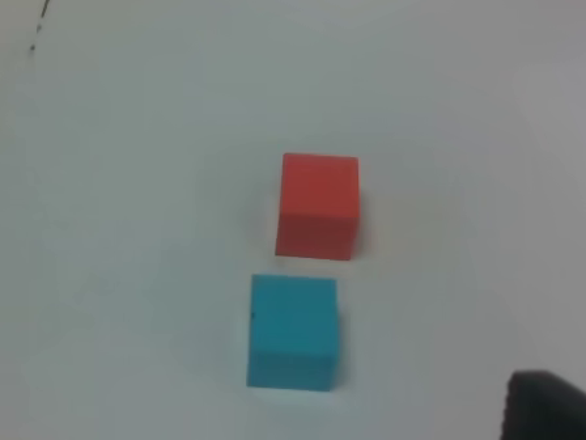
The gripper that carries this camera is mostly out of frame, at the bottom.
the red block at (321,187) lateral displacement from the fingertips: 66 millimetres right
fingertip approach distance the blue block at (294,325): 206 millimetres
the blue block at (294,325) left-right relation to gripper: Right
